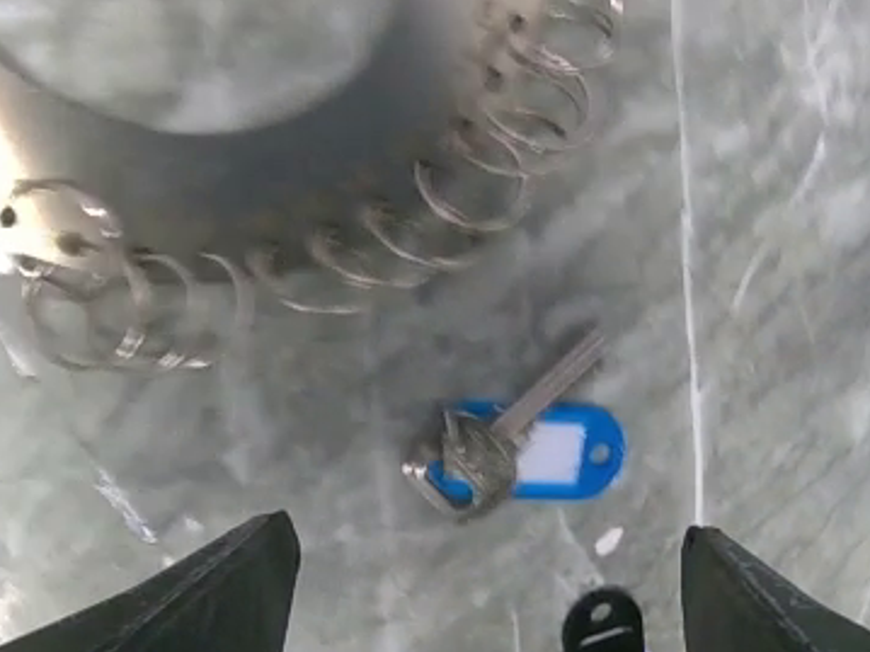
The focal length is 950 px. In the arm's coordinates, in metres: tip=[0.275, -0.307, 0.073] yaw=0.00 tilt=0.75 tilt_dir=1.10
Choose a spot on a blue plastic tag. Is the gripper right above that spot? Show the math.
Blue plastic tag: pixel (577, 447)
Where the gripper would land: (385, 449)
Offset right in the picture ≈ 0.045 m
Offset up in the picture ≈ -0.003 m
Picture right, in the arm's axes = (cos(yaw), sin(yaw)) = (cos(0.00), sin(0.00)) = (1.000, 0.000)
Picture up, in the arm's axes = (-sin(yaw), cos(yaw)) = (0.000, 1.000)
Move = offset right × picture right + offset up × picture up = 0.045 × (1.000, 0.000) + (-0.003) × (0.000, 1.000) = (0.045, -0.003) m
Target = tip + move = (0.275, -0.307) + (0.045, -0.003) = (0.320, -0.310) m
Length of the move = √(0.045² + (-0.003)²) = 0.045 m
Lined up (within 0.02 m)? 0.045 ≥ 0.02, so no
